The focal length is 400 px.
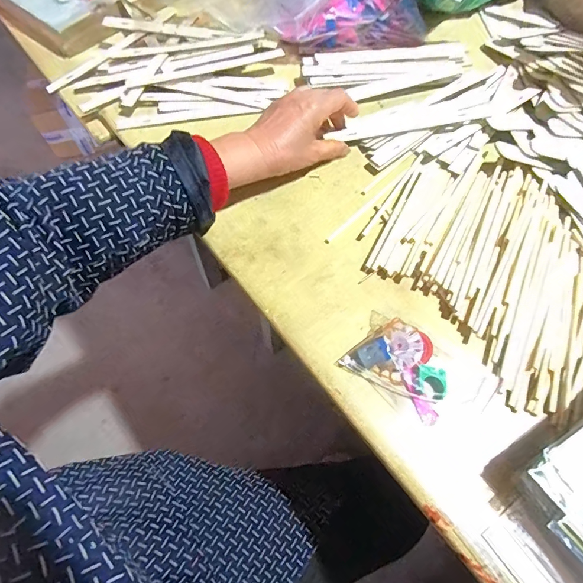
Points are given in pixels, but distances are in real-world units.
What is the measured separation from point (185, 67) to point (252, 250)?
0.908 feet

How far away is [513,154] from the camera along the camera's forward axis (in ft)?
1.449

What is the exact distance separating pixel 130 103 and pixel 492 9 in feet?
1.797

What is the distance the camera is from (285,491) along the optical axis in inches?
18.79

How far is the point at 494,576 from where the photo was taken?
0.279 meters

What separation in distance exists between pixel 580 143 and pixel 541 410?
312 mm

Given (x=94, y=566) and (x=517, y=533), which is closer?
(x=94, y=566)

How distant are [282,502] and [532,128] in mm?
529

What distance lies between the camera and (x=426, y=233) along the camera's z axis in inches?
15.78

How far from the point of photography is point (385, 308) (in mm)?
376

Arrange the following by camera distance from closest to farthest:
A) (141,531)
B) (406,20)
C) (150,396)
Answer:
(141,531)
(406,20)
(150,396)

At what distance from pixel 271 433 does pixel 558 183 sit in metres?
0.835

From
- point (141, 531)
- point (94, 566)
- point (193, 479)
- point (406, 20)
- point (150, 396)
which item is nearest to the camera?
point (94, 566)

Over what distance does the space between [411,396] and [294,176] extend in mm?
265

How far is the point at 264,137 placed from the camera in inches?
15.38

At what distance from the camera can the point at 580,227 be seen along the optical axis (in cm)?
39.9

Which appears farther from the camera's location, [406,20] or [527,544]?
[406,20]

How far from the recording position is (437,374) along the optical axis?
332mm

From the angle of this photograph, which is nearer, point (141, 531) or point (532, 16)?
point (141, 531)

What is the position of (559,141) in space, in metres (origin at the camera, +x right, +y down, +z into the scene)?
(0.301, -0.169, 0.448)

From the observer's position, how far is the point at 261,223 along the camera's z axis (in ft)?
1.374

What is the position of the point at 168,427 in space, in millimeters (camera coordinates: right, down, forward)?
(-323, 358, 1047)

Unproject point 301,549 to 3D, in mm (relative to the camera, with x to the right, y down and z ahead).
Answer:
(12, 290, 448)
